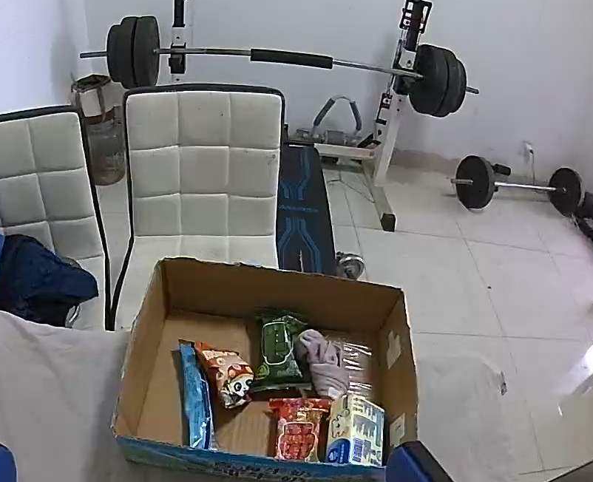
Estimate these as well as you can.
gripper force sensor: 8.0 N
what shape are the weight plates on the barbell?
round, like discs
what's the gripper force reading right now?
the gripper force reads 8.0 N.
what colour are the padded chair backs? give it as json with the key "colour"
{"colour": "white"}
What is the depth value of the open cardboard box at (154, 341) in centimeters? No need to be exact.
Approximately 56 cm.
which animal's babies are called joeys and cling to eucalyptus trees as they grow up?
that's the koala.
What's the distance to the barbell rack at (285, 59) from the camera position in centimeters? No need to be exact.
Close to 174 cm.
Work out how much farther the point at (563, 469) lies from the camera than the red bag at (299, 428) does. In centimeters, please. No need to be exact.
78 cm.
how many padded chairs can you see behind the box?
two chairs
